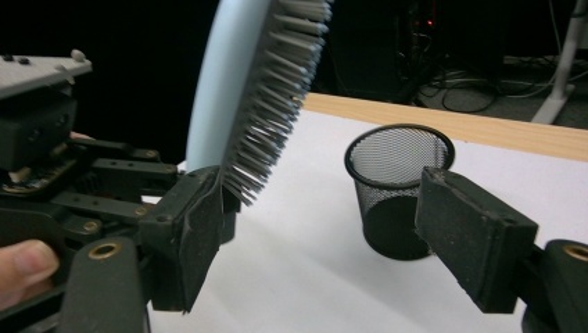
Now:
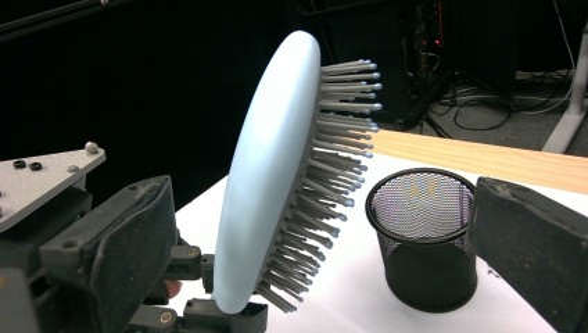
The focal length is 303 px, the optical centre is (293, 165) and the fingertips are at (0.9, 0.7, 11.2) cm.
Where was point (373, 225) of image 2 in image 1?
[352, 174]
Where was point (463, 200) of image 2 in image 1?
[438, 152]
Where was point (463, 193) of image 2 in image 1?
[439, 146]
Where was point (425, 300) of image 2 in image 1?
[394, 247]
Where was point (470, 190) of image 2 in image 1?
[445, 144]
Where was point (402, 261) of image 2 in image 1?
[376, 209]
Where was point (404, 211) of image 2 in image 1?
[381, 161]
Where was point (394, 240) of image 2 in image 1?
[370, 187]
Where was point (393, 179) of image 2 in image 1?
[372, 134]
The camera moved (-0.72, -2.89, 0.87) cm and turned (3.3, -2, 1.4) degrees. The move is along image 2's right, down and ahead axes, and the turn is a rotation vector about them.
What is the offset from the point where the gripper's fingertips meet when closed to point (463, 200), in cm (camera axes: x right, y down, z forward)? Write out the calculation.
Same point in image 1: (438, 152)
Lens distortion: small
Without the rotation = (438, 152) rotated by (-3.3, 2, -1.4) degrees = (451, 166)
Disparity in y = 166 - 200 = -34 px
Pixels from centre = 166 - 165 = 1 px
Depth = (focal length × move down - pixels from centre × move ahead) / disparity = (303 × (-2.89) - 1 × 0.87) / (-34) = (-875.67 - 0.87) / (-34) = -876.54 / (-34) = 25.8 cm
Right of the camera ≈ 14.7 cm
Down from the camera ≈ 3.0 cm
From the fingertips = (right, down, depth) - fingertips = (14.7, 3.0, 25.8) - (0.9, 0.7, 11.2) = (13.8, 2.3, 14.6) cm
Between the fingers? no
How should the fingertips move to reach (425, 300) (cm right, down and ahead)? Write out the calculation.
Same point in image 1: (394, 247)
Lens distortion: small
Without the rotation = (394, 247) rotated by (-3.3, 2, -1.4) degrees = (410, 264)
Disparity in y = 264 - 300 = -36 px
Pixels from centre = 264 - 165 = 99 px
Depth = (focal length × move down - pixels from centre × move ahead) / disparity = (303 × (-2.89) - 99 × 0.87) / (-36) = (-875.67 - 86.13) / (-36) = -961.8 / (-36) = 26.7 cm
Right of the camera = (x - centre x) × depth / focal length = (425 - 293) × 26.7 / 303 = 11.6 cm
Down from the camera = (y - centre y) × depth / focal length = (300 - 165) × 26.7 / 303 = 11.9 cm
From the fingertips = (right, down, depth) - fingertips = (11.6, 11.9, 26.7) - (0.9, 0.7, 11.2) = (10.7, 11.2, 15.5) cm
Between the fingers? no
